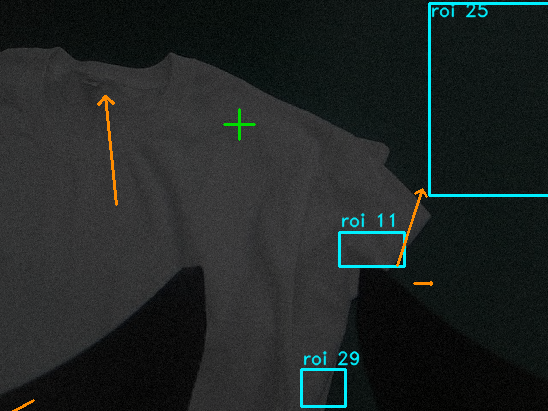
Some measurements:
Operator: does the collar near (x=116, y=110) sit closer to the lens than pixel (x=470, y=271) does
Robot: No
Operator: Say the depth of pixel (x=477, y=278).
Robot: 0.317 metres
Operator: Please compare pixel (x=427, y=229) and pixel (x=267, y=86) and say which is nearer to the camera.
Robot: Pixel (x=427, y=229)
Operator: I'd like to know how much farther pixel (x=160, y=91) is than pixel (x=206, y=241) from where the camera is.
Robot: 0.083 metres
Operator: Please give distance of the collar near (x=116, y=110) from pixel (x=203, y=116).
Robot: 0.089 metres
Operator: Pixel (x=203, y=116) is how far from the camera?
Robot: 0.401 metres
